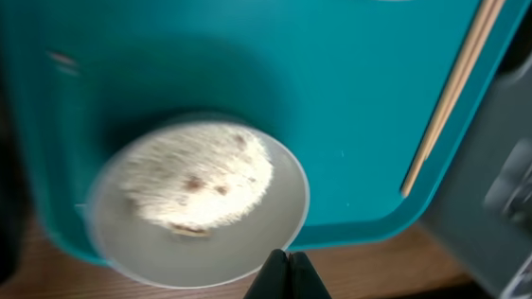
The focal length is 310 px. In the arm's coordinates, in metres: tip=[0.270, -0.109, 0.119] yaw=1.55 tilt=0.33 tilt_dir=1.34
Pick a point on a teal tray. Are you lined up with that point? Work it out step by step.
Teal tray: pixel (313, 60)
Going straight down, the gripper lands at: (227, 117)
Gap right in the picture ≈ 0.058 m
Gap up in the picture ≈ 0.031 m
Picture right, in the arm's axes = (cos(yaw), sin(yaw)) = (cos(1.55), sin(1.55)) = (0.021, 1.000)
Picture up, in the arm's axes = (-sin(yaw), cos(yaw)) = (-1.000, 0.021)
Move = gap right × picture right + gap up × picture up = 0.058 × (0.021, 1.000) + 0.031 × (-1.000, 0.021) = (-0.030, 0.059) m
Target = tip + move = (0.270, -0.109) + (-0.030, 0.059) = (0.240, -0.050) m
Length of the move = √((-0.030)² + 0.059²) = 0.066 m
Lined up (within 0.02 m)? 0.066 ≥ 0.02, so no
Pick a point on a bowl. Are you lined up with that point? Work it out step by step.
Bowl: pixel (168, 259)
Going straight down, the gripper lands at: (227, 117)
Gap right in the picture ≈ -0.050 m
Gap up in the picture ≈ -0.086 m
Picture right, in the arm's axes = (cos(yaw), sin(yaw)) = (cos(1.55), sin(1.55)) = (0.021, 1.000)
Picture up, in the arm's axes = (-sin(yaw), cos(yaw)) = (-1.000, 0.021)
Move = gap right × picture right + gap up × picture up = -0.050 × (0.021, 1.000) + (-0.086) × (-1.000, 0.021) = (0.085, -0.052) m
Target = tip + move = (0.270, -0.109) + (0.085, -0.052) = (0.355, -0.161) m
Length of the move = √(0.085² + (-0.052)²) = 0.100 m
Lined up (within 0.02 m)? 0.100 ≥ 0.02, so no
